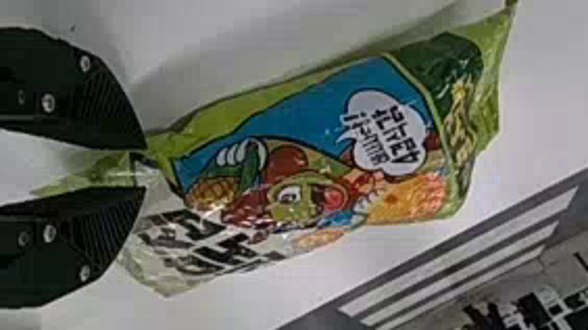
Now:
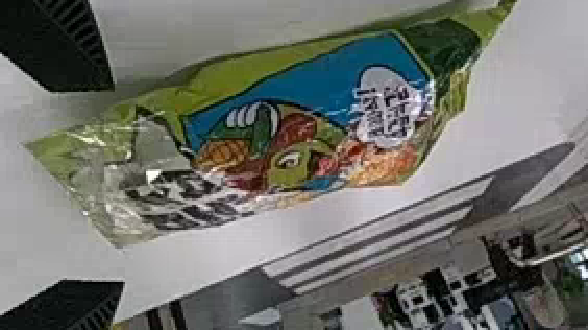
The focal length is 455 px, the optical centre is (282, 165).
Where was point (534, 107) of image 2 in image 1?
[584, 110]
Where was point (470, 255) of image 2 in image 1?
[567, 275]
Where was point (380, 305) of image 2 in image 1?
out of view
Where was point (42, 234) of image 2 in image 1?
[103, 292]
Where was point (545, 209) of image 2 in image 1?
out of view
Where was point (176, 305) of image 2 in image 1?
out of view
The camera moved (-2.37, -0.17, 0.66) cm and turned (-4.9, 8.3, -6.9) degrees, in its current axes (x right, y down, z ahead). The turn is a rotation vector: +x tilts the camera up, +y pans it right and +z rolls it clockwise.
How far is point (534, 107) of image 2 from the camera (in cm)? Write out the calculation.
In image 1: (584, 110)
Lens distortion: small
Without the rotation = (584, 110) rotated by (4.9, -8.3, 6.9) degrees = (506, 107)
Disparity in x = 506 - 534 = -28 px
Pixels from centre = 506 - 282 = 224 px
Depth = (focal length · move right - pixels from centre · move ahead) / disparity = (455 · (-2.37) - 224 · 0.66) / (-28) = (-1078.35 - 147.84) / (-28) = -1226.19 / (-28) = 43.8 cm
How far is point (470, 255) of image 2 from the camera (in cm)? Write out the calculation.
In image 1: (567, 275)
Lens distortion: small
Without the rotation = (567, 275) rotated by (4.9, -8.3, 6.9) degrees = (467, 255)
Disparity in x = 467 - 470 = -3 px, too small to triangulate
Depth by eye ≈ 634.4 cm
